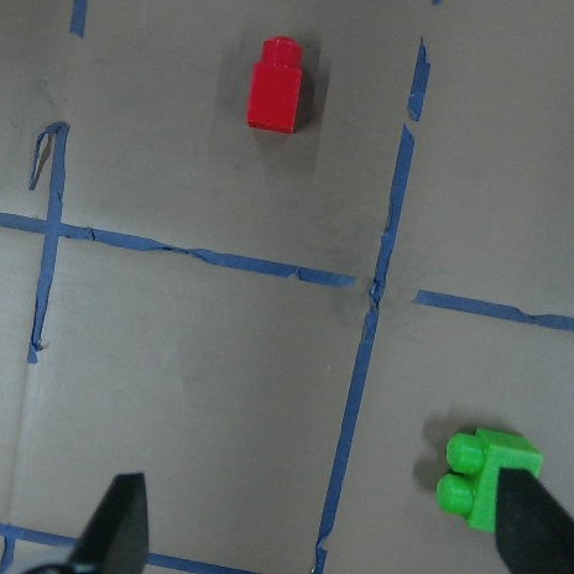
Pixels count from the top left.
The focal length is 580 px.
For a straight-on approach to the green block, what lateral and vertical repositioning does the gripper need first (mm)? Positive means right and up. (122, -119)
